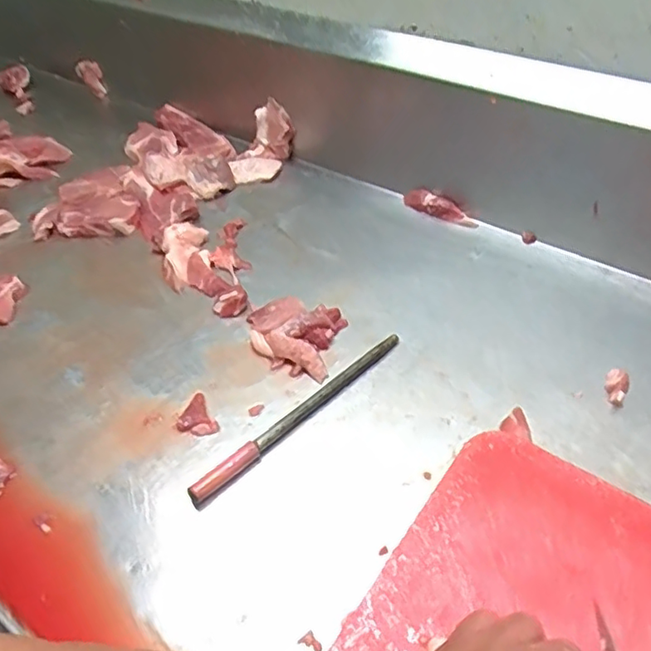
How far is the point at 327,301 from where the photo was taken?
2.359ft

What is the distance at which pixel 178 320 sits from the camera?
698 mm

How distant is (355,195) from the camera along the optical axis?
87.5 centimetres

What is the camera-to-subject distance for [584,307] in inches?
26.25

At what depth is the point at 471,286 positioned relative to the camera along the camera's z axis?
0.70m

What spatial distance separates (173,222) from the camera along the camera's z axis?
818 millimetres

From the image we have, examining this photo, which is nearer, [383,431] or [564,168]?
[383,431]

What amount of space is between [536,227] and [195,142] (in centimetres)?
57.8

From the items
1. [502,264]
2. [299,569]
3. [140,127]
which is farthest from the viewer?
[140,127]

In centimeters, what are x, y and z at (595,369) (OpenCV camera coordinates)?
(27.8, 4.5, 61.0)

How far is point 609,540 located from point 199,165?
709mm

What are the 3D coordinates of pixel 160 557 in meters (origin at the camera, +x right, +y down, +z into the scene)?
(-0.139, 0.196, 0.500)

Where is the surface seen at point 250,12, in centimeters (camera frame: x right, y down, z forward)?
(-11.2, -46.5, 88.0)

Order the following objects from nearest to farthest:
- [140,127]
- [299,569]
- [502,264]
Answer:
[299,569] < [502,264] < [140,127]

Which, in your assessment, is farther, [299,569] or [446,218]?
[446,218]

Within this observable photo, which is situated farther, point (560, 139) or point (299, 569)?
point (560, 139)

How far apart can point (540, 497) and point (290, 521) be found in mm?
210

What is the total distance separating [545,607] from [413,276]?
406mm

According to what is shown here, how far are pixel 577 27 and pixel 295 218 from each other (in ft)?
1.35

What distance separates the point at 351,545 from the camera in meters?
0.49

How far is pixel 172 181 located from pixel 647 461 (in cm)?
69.8

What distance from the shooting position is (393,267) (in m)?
0.75

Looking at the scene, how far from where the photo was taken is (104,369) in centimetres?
65.3
